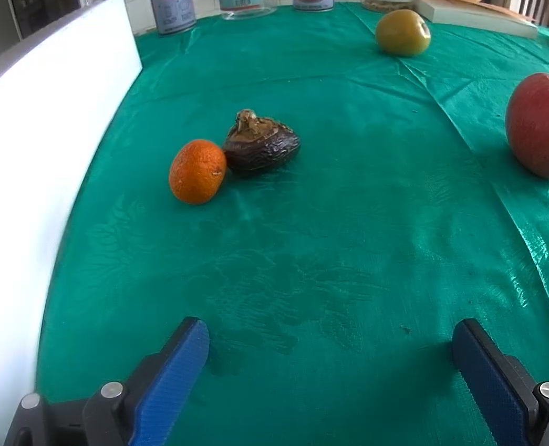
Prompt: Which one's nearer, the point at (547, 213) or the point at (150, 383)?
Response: The point at (150, 383)

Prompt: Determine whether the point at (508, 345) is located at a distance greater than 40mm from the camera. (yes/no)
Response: Yes

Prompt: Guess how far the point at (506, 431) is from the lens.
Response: 54mm

